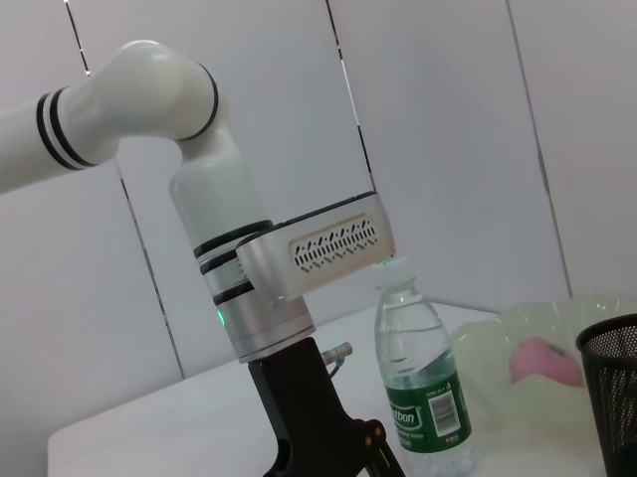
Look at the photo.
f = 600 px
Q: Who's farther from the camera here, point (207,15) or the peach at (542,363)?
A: Point (207,15) is farther.
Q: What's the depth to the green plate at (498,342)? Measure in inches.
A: The depth is 25 inches.
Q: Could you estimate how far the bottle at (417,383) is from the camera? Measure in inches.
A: 18 inches from the camera.
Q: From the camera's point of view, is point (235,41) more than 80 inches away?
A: no
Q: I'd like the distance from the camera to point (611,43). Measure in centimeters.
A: 58 centimeters from the camera.
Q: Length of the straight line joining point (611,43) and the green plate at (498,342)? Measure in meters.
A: Looks like 0.32 meters.
